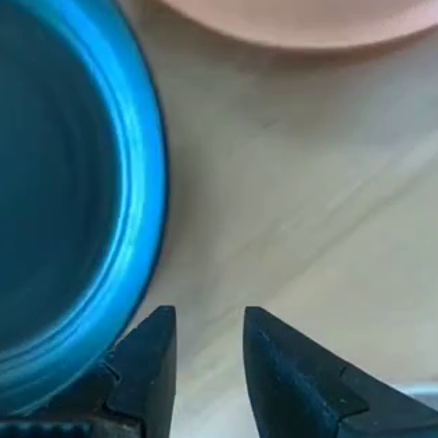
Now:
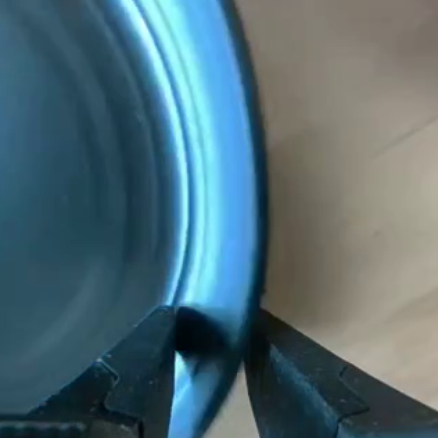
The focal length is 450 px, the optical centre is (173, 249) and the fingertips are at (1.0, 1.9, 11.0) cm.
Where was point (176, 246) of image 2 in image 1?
[115, 228]
